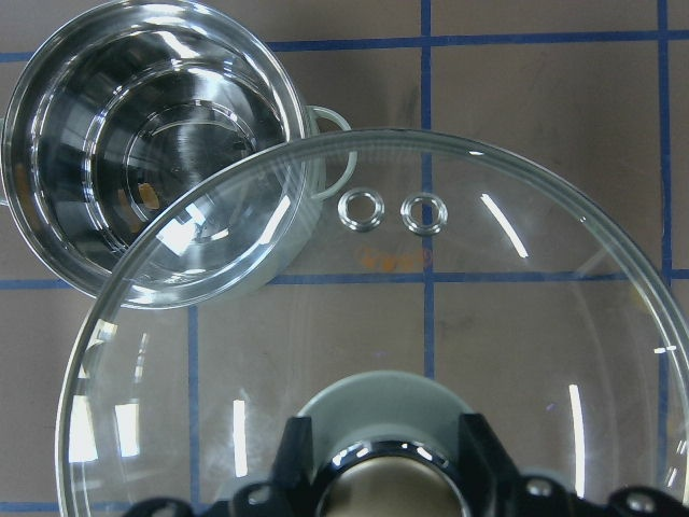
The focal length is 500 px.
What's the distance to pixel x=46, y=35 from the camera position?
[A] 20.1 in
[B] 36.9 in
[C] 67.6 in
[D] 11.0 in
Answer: [A]
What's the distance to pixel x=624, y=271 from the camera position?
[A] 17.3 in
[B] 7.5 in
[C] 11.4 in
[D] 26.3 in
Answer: [B]
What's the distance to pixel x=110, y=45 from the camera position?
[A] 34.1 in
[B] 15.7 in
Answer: [B]
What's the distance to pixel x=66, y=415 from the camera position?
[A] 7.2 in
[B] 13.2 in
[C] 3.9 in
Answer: [A]
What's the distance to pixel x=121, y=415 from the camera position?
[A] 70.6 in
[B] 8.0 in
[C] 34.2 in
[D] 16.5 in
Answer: [B]
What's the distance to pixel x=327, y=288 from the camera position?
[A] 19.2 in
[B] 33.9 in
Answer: [A]
